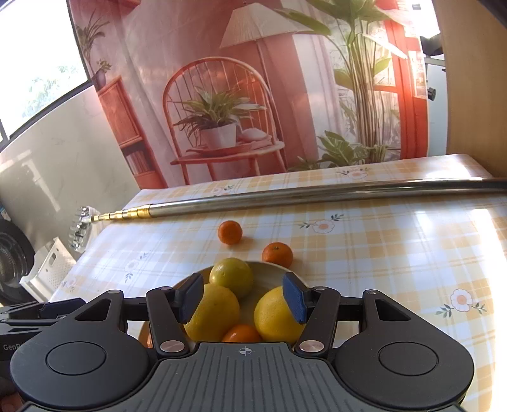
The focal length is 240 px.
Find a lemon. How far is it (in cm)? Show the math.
Pixel: (233, 273)
Opposite edges: (214, 265), (252, 286)
Apparent span = √((252 - 214)² + (286 - 265)²) = 43 px
Actual span ≈ 4.6 cm
Depth = focal length × actual span / apparent span = 240 × 4.6 / 43 = 25.7 cm
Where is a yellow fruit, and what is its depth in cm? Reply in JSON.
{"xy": [275, 324], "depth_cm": 17.6}
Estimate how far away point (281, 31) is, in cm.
50.9
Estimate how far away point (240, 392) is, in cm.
4.1
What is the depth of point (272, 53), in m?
0.56
